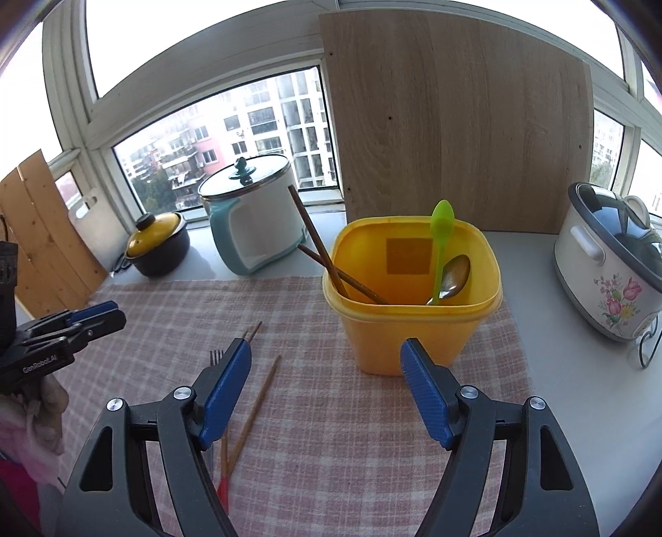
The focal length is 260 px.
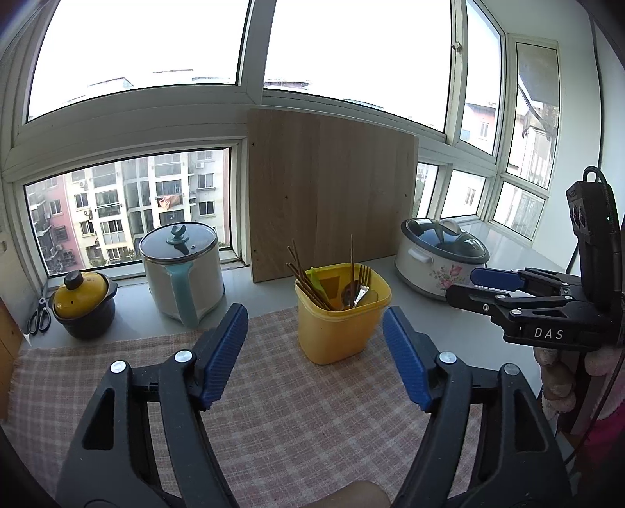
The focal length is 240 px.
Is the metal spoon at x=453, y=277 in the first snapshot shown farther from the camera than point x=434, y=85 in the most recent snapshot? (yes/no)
No
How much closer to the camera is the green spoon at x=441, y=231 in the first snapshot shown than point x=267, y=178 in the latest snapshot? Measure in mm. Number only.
288
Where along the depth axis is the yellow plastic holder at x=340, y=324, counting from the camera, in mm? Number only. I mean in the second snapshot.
323
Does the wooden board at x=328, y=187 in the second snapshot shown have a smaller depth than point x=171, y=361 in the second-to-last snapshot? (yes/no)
No
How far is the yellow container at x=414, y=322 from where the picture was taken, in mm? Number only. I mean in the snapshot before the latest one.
162
